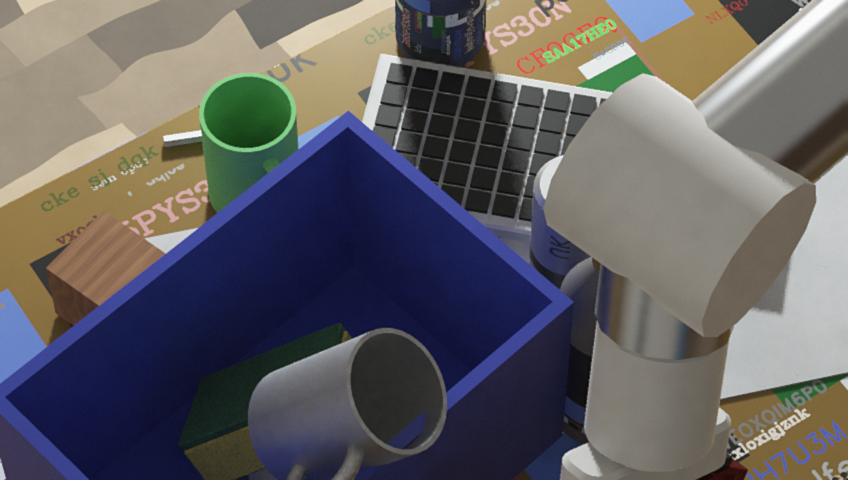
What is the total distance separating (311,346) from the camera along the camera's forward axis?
1.770 m

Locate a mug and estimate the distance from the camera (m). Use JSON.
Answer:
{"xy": [245, 124], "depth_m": 1.923}

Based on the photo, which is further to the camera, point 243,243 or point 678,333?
point 243,243

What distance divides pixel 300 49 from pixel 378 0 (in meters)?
0.100

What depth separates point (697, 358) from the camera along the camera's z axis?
1413 mm

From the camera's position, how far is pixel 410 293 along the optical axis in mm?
1853

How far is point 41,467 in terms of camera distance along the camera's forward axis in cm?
165.3

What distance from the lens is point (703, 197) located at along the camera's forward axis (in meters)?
1.349

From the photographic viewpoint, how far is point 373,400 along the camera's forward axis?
5.524ft

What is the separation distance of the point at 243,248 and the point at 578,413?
243mm

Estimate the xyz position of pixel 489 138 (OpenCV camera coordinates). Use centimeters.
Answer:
(4.6, -7.1, 194.1)

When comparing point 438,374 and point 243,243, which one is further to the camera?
point 243,243

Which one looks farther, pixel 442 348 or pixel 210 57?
pixel 210 57

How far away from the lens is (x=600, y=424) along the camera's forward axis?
144.9 centimetres

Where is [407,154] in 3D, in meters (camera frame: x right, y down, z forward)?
(-0.012, -0.060, 1.937)

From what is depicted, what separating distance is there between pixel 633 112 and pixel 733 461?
256 millimetres

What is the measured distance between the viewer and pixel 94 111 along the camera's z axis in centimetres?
276.2

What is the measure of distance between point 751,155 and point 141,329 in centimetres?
50.3
